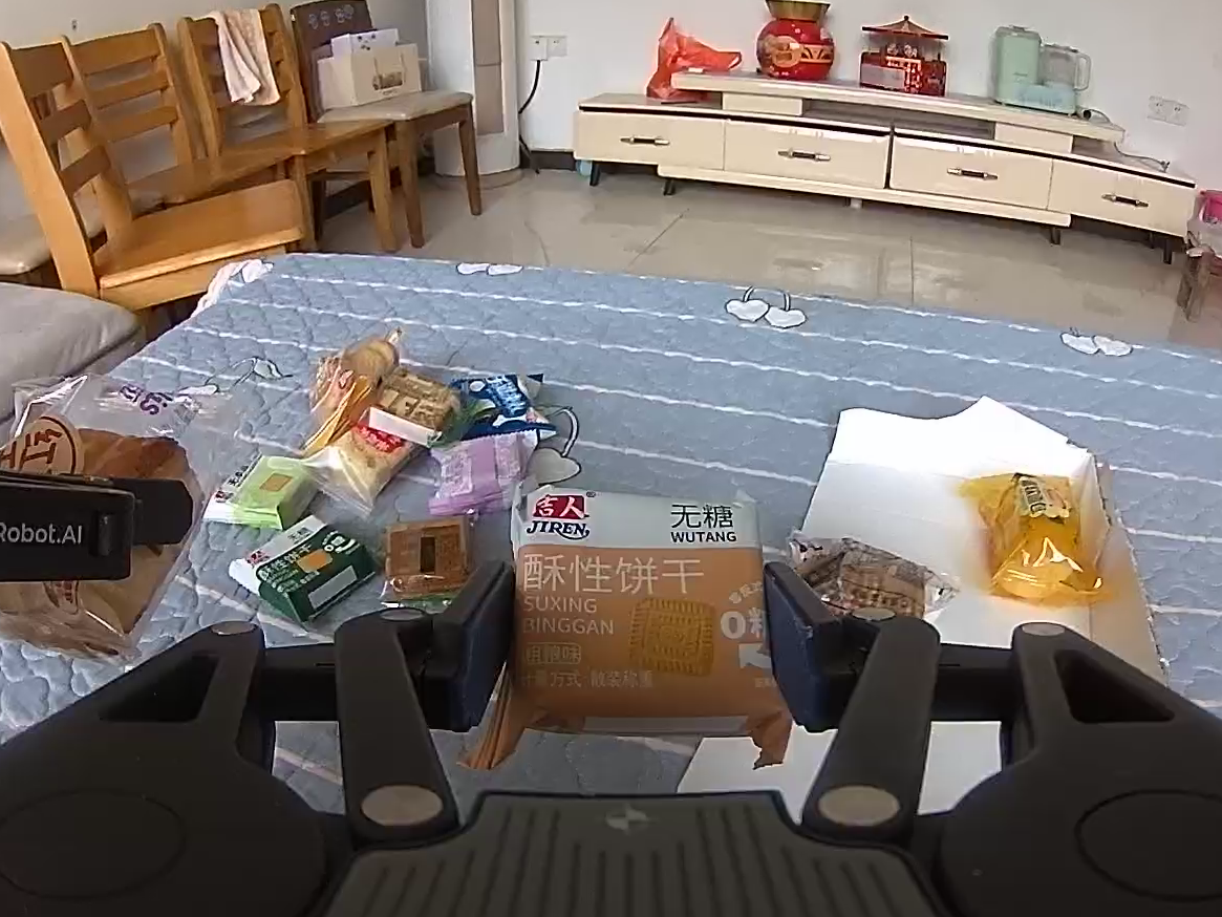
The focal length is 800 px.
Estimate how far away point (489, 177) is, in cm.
284.7
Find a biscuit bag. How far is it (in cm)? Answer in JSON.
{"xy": [640, 618], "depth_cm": 11.6}
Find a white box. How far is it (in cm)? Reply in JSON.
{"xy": [366, 73], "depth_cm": 214.1}
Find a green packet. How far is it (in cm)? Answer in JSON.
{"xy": [302, 571], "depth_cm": 34.4}
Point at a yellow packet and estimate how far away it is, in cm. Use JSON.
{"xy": [1031, 514], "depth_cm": 33.1}
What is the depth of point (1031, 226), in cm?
240.4
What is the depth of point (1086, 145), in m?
2.210
